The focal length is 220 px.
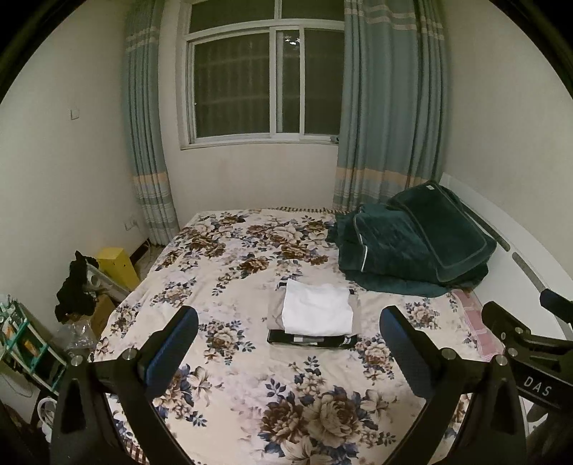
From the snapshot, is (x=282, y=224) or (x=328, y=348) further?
(x=282, y=224)

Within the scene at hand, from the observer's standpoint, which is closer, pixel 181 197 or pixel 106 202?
pixel 106 202

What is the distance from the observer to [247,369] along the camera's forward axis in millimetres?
624

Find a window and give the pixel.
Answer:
[265,82]

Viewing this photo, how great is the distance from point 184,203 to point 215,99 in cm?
102.7

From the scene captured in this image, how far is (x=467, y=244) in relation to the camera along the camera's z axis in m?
0.826

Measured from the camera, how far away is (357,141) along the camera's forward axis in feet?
4.764

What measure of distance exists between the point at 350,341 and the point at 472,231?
2.779ft

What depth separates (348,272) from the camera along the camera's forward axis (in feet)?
3.334

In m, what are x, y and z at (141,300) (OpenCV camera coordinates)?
(-0.711, 0.293, 0.849)

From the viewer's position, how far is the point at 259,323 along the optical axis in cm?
79.2

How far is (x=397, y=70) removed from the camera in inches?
44.24

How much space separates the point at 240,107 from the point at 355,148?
1.024m

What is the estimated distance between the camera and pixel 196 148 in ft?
5.494

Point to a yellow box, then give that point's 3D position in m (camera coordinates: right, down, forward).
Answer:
(118, 267), at (-1.318, 0.214, 1.303)

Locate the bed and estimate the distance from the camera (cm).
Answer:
(229,386), 56.2 cm

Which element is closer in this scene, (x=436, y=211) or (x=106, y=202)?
(x=436, y=211)

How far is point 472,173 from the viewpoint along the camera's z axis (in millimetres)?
1057

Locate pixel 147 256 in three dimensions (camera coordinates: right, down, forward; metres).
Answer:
(-1.446, 0.173, 1.885)

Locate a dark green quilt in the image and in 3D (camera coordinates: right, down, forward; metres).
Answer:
(412, 247), at (0.580, 0.039, 0.931)

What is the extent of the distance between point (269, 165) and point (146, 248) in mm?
1532
